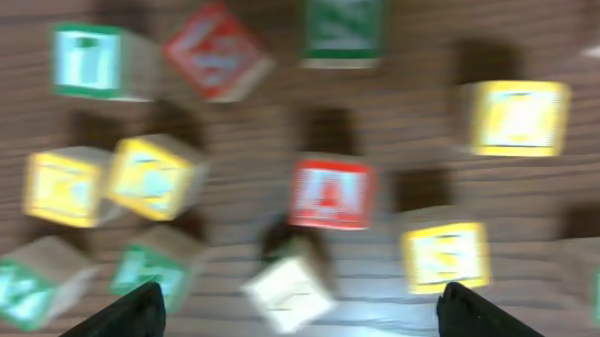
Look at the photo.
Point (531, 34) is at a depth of 16.6 centimeters.
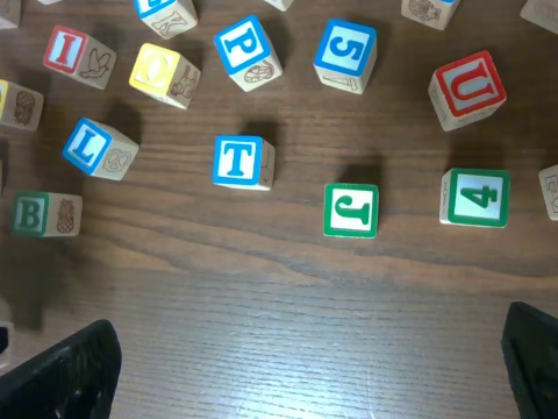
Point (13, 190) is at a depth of 31.3 centimeters.
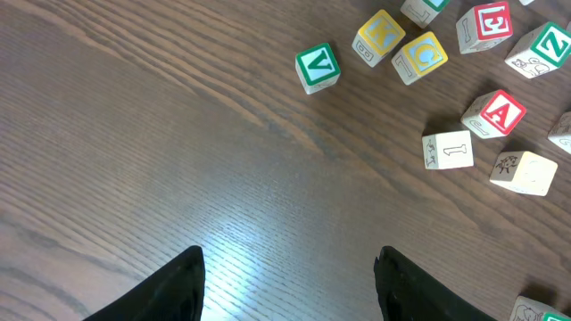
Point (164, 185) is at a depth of 28.0 centimeters.
